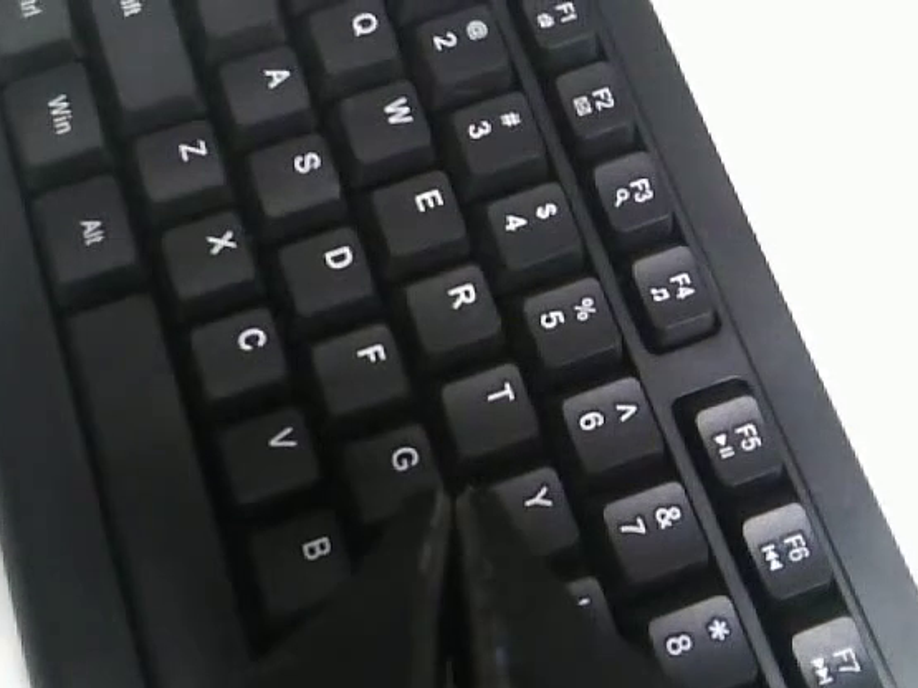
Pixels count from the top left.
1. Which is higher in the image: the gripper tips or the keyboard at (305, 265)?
the keyboard at (305, 265)
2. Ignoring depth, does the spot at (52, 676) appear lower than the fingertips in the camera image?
yes
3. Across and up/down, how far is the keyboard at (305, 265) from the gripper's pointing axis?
26 mm to the left / 39 mm up
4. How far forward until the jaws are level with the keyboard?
42 mm
